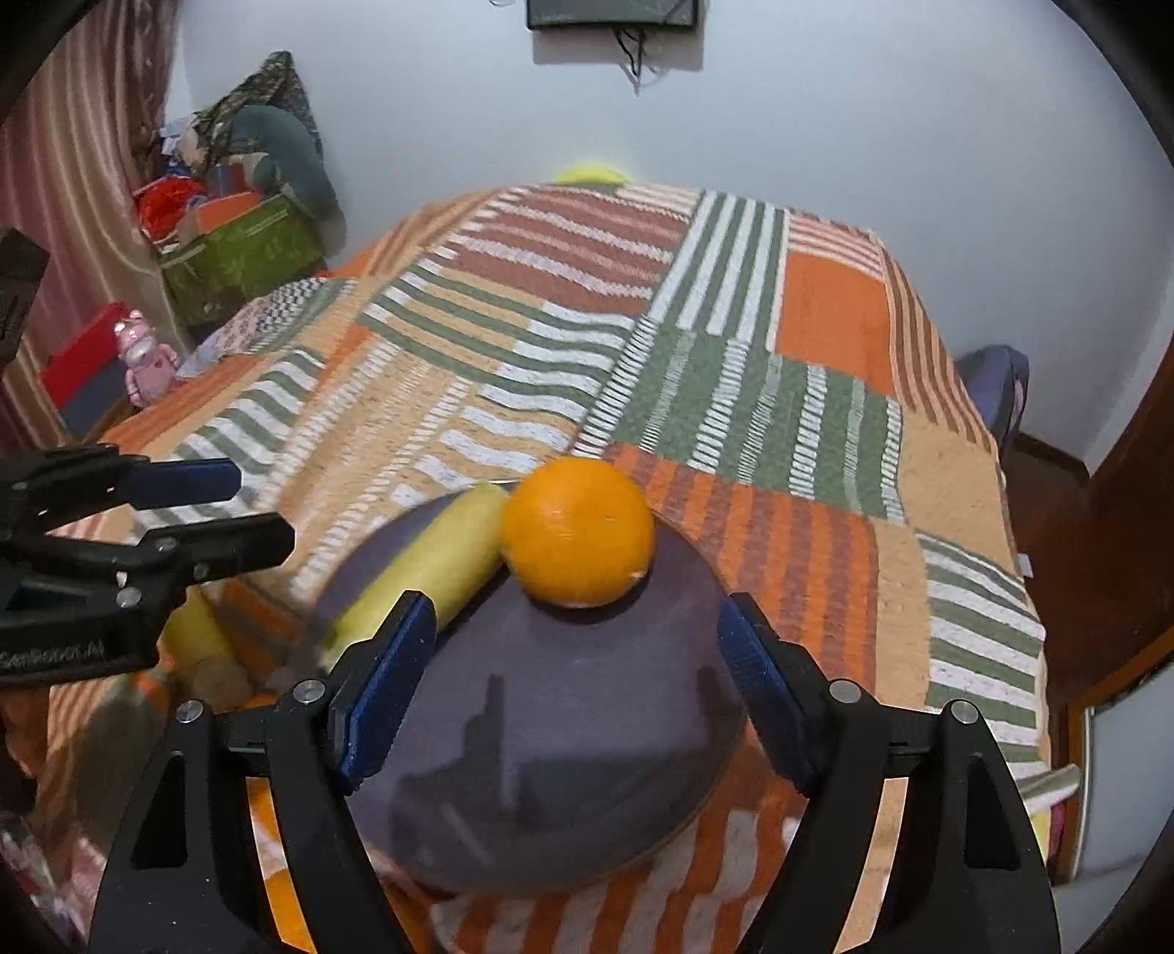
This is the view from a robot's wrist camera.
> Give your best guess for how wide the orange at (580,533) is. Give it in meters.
0.064 meters.
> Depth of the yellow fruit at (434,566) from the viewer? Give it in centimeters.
18.1 centimeters.
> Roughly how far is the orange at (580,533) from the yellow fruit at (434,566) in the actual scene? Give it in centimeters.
6.3 centimeters.
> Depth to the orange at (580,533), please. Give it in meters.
0.172 meters.
